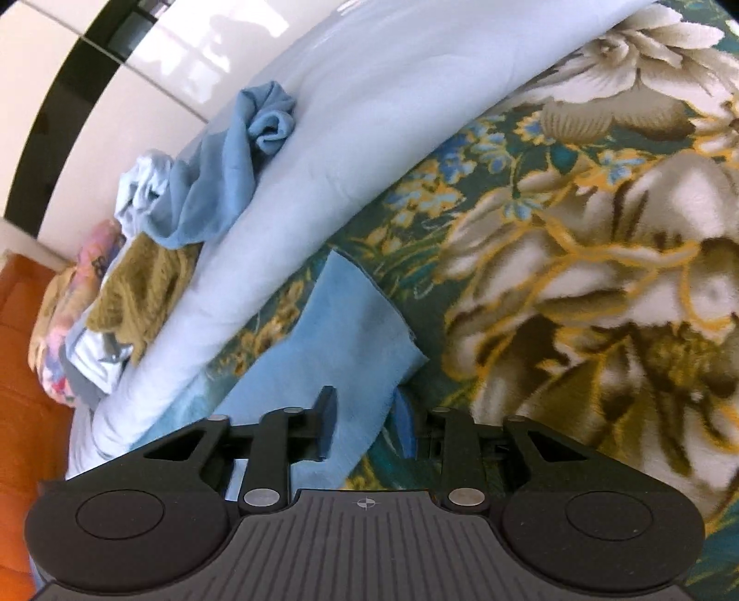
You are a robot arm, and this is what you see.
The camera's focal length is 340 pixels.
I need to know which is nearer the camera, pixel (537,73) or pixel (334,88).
Pixel (537,73)

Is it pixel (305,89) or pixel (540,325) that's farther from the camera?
Pixel (305,89)

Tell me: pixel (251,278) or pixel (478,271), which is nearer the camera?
Pixel (478,271)

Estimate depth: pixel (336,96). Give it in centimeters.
25.3 centimetres

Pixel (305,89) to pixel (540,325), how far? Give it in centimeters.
36.5 centimetres

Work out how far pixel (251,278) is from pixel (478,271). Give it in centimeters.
16.7 centimetres

